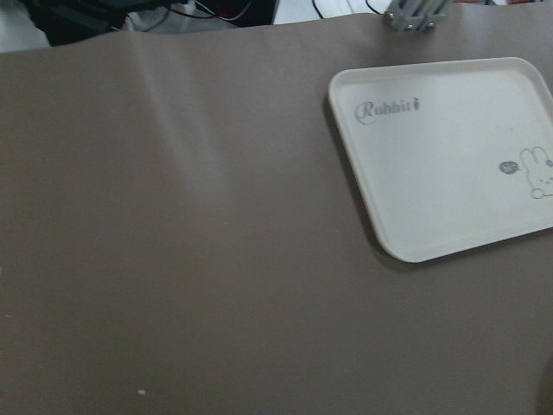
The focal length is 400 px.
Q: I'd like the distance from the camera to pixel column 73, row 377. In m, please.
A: Depth: 0.311 meters.
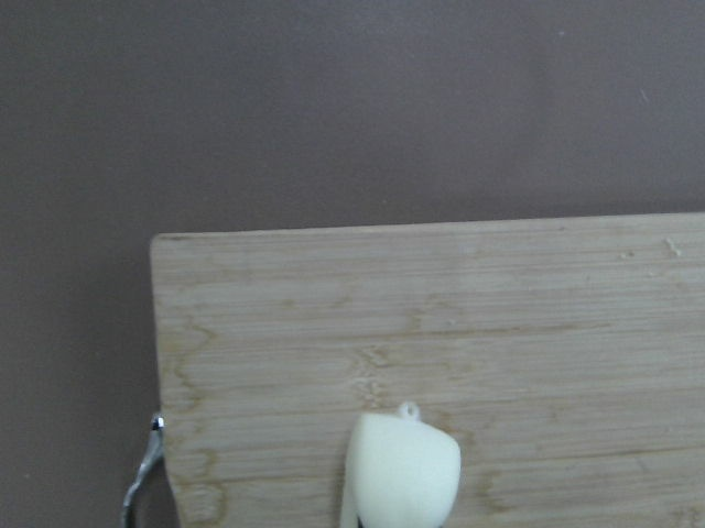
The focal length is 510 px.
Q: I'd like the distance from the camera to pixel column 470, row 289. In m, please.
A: Depth: 0.178 meters.
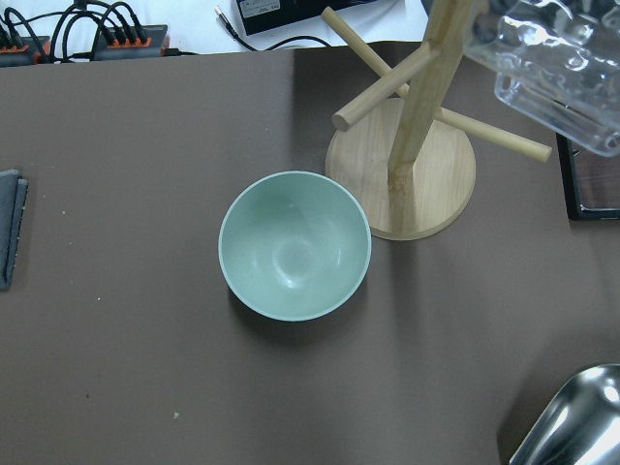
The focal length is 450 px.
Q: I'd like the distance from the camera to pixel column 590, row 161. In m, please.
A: Depth: 0.443 meters.
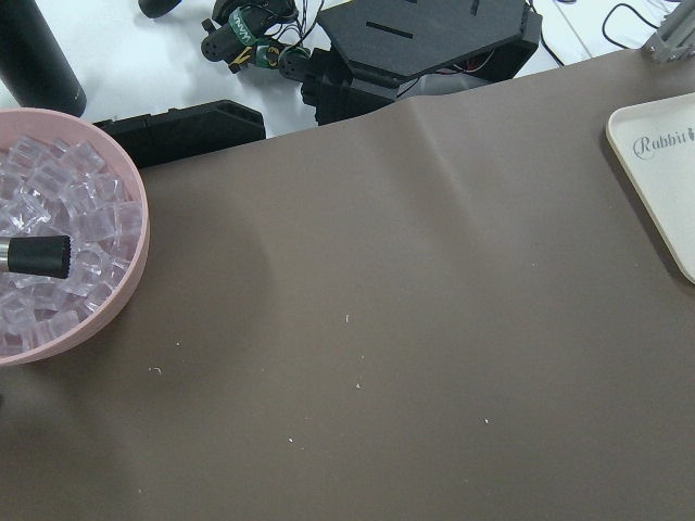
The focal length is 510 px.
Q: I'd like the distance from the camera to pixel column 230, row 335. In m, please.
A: Depth: 0.434 meters.
